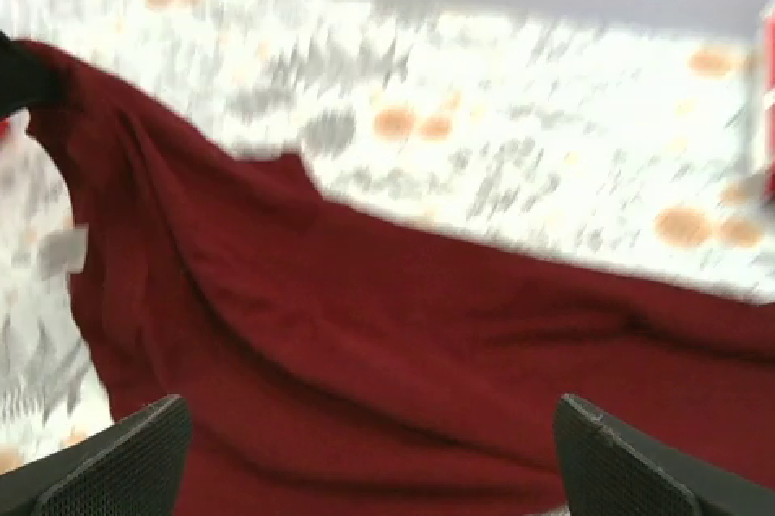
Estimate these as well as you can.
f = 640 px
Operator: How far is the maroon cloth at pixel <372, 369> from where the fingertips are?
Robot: About 28.7 centimetres
